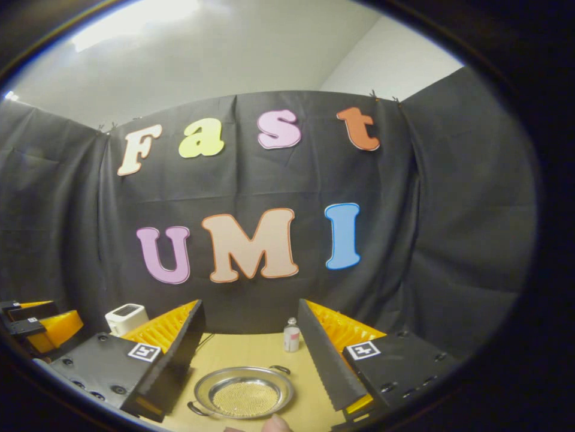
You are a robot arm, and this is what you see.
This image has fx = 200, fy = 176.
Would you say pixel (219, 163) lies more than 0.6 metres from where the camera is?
yes

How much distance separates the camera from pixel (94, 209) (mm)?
598 millimetres

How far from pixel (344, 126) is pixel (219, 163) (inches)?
25.9 inches

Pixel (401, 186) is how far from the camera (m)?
0.864 metres

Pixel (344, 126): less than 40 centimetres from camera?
no

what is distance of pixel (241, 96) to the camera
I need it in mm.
806 millimetres

